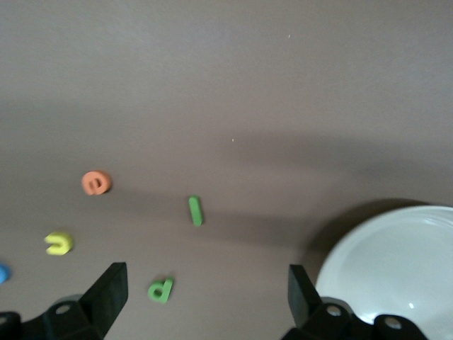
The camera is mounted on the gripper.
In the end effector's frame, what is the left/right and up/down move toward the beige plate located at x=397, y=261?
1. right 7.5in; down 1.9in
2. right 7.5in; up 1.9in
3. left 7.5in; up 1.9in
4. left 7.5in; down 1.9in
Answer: 1
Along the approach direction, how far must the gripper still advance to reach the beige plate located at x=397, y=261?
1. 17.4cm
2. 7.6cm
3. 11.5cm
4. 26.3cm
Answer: 3
